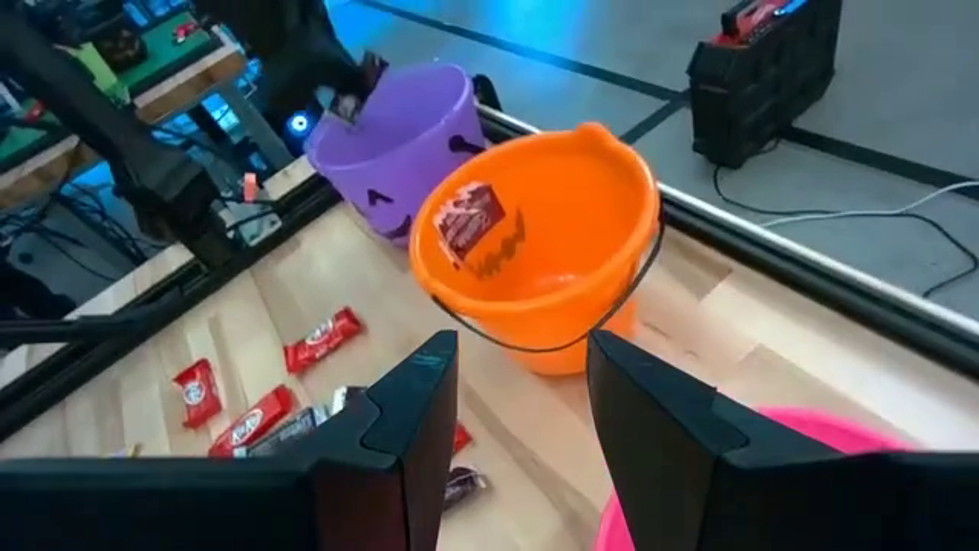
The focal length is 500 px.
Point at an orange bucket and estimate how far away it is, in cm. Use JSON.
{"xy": [536, 227], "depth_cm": 42.6}
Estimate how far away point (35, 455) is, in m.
0.545
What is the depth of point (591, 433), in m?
0.356
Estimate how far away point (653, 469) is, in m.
0.076
